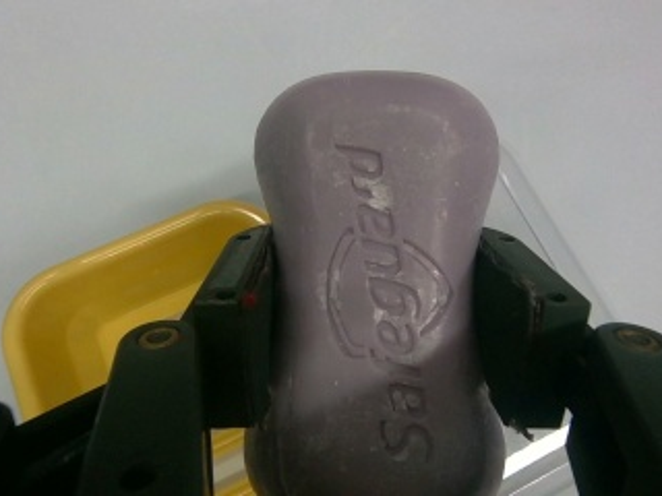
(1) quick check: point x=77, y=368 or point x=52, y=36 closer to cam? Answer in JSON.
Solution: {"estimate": "point x=77, y=368"}
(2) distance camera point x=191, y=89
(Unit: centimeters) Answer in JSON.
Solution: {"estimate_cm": 19.9}
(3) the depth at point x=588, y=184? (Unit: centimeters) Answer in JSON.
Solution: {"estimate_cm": 19.2}
